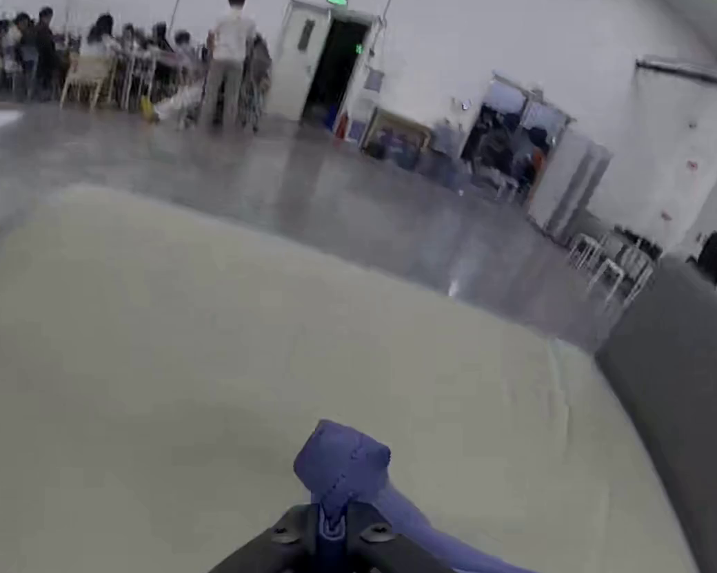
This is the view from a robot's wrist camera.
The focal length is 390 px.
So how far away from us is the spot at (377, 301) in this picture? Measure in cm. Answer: Its depth is about 108.4 cm.
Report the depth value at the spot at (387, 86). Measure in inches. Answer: Depth: 227.3 in.
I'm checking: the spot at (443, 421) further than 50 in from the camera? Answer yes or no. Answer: No.
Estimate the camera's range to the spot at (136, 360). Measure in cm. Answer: About 60.6 cm.
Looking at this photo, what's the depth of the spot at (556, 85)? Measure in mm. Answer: 5524 mm or so.
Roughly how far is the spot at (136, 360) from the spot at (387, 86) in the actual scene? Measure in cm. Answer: 620.1 cm
